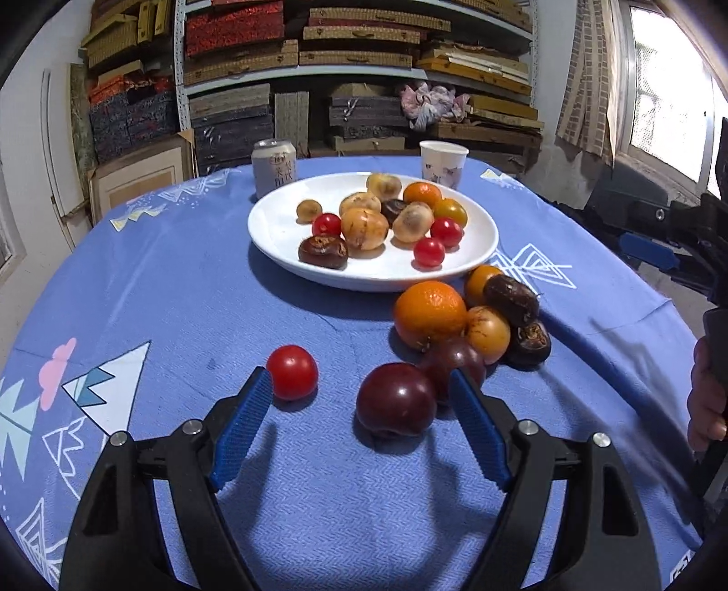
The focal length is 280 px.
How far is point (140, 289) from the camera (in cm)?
22.5
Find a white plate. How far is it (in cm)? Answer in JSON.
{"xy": [274, 228], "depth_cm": 27.6}
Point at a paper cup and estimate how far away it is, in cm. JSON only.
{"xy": [443, 161], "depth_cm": 34.1}
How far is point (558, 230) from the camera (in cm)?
34.0
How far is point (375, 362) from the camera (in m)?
0.174
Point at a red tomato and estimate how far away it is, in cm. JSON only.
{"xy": [291, 366], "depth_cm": 14.0}
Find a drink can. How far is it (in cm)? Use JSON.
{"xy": [274, 157], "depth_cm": 32.8}
